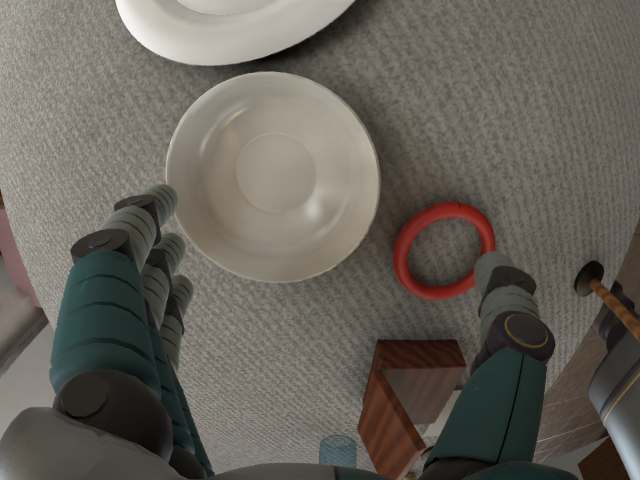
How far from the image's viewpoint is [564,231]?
285 mm

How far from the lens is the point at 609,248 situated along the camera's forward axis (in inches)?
11.39

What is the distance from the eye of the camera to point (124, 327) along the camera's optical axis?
2.64 inches

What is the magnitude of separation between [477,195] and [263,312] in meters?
0.28

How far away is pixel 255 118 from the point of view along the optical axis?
245 mm

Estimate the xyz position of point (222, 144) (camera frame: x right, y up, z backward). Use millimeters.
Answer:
(-88, 86, -256)

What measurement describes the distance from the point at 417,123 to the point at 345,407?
0.42 metres

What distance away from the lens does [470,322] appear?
34.9 centimetres

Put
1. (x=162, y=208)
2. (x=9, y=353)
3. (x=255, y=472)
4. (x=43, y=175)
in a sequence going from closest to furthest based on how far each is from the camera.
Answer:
(x=255, y=472) < (x=162, y=208) < (x=43, y=175) < (x=9, y=353)

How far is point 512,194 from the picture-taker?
272mm

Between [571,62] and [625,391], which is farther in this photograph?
[625,391]

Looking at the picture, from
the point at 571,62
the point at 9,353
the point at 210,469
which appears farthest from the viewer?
the point at 9,353

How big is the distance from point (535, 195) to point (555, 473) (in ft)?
1.03

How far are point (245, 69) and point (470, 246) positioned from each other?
0.942 ft

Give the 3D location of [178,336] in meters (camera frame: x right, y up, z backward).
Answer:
(-0.090, -0.062, -0.173)

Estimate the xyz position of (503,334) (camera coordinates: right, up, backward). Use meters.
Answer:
(0.080, -0.041, -0.112)

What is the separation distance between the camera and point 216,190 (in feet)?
0.90

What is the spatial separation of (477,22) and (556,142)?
14.9 centimetres

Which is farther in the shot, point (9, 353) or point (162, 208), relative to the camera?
point (9, 353)

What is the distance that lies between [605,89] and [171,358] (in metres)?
0.48

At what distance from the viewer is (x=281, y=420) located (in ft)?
1.54

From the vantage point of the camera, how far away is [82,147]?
27.1 centimetres

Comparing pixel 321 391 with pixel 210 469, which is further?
pixel 321 391
